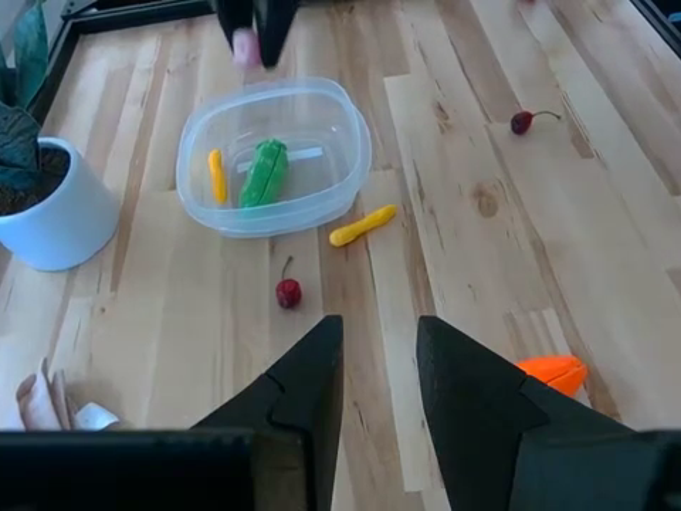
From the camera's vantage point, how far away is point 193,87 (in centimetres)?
56.2

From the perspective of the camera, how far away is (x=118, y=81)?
0.589m

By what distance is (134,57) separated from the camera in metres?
0.615

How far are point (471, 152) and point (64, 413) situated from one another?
408 mm

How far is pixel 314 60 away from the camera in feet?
1.853

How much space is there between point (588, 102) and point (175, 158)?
437 millimetres

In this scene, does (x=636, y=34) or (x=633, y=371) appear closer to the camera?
(x=633, y=371)

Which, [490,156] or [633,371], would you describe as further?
[490,156]

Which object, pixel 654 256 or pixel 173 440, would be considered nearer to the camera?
pixel 173 440

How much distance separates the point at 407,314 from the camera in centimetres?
35.9

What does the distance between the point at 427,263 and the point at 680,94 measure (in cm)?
33.1

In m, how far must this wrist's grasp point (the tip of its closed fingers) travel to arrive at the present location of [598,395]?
0.269

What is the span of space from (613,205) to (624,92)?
6.20 inches

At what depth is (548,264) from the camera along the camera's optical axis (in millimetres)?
369

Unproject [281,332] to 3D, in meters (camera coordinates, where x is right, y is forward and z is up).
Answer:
(-0.046, 0.363, -0.061)

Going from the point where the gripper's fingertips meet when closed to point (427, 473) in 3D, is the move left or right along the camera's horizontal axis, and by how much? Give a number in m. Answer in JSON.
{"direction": "right", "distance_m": 0.045}

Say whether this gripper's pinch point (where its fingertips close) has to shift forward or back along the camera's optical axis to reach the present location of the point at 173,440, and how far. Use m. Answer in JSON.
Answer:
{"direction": "back", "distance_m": 0.074}

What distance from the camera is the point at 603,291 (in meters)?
0.350

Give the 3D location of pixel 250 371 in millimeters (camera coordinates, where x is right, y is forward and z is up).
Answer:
(-68, 348, -88)

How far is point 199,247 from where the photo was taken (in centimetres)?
42.1

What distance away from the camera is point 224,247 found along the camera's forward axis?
16.43 inches

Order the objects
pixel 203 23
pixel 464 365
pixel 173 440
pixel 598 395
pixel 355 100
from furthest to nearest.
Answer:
pixel 203 23 > pixel 355 100 > pixel 598 395 > pixel 464 365 > pixel 173 440

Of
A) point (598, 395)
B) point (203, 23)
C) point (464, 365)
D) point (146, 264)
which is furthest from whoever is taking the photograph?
point (203, 23)

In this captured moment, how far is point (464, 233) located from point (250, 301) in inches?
7.52

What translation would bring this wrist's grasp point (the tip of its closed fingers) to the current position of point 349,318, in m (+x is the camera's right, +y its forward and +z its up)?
(-0.004, 0.254, -0.030)

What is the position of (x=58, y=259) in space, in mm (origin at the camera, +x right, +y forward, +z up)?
(-253, 413, -3)

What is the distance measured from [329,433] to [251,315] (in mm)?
305
